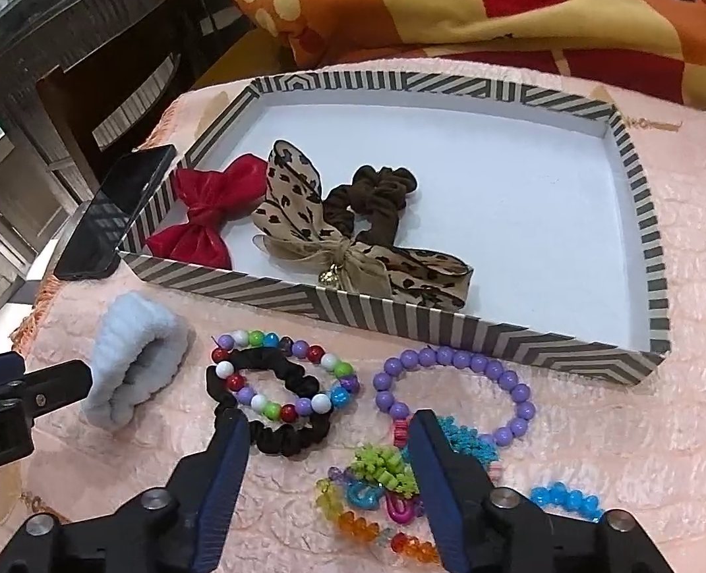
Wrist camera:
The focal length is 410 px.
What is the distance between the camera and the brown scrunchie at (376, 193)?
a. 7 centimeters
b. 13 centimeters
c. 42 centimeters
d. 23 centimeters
d
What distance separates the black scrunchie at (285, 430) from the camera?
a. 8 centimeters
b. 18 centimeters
b
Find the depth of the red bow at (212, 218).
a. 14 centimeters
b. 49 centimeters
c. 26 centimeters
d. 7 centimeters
c
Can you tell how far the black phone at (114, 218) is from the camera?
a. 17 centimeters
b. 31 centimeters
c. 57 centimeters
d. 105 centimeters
b
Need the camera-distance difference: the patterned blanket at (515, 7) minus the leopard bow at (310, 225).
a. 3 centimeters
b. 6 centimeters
b
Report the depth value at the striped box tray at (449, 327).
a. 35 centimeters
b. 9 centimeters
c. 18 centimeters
c
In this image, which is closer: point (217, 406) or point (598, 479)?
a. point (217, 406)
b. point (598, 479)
b
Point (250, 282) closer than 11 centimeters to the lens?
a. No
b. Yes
a
